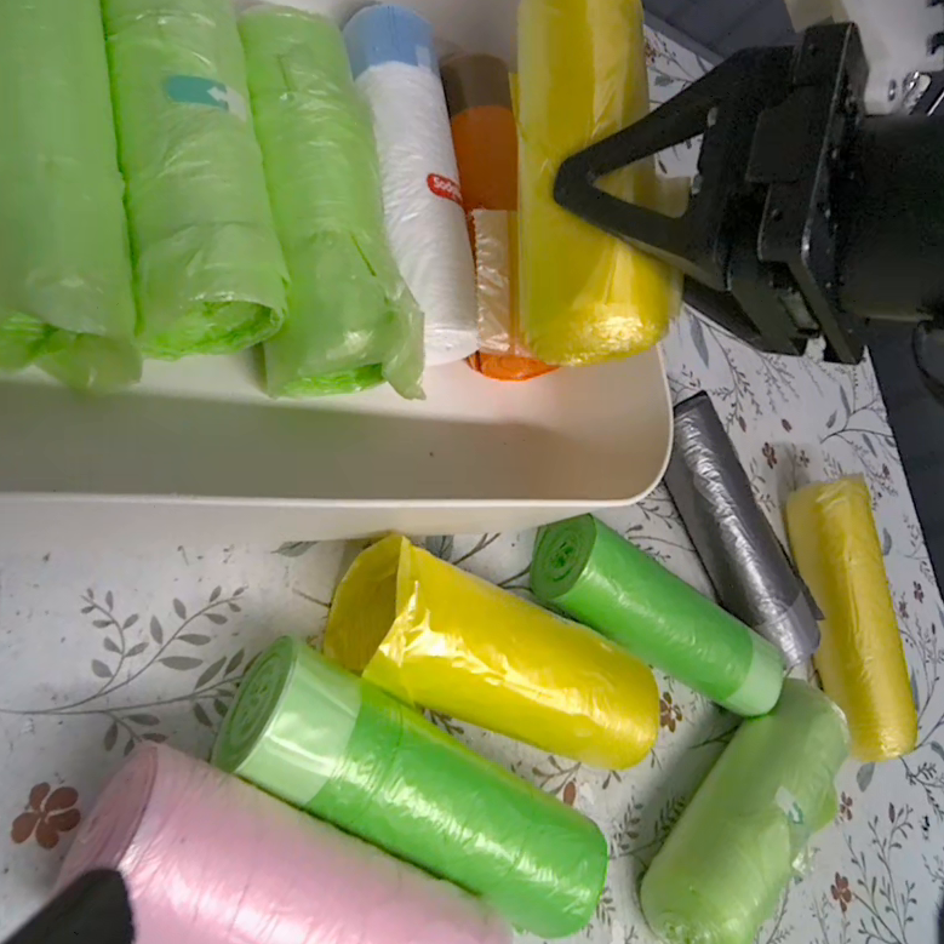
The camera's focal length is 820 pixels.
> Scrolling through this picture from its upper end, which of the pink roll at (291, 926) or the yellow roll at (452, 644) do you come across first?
the yellow roll
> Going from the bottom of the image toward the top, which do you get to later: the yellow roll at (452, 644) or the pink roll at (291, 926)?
the yellow roll
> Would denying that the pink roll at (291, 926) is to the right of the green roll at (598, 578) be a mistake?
no
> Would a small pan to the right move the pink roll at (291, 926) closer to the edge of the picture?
yes
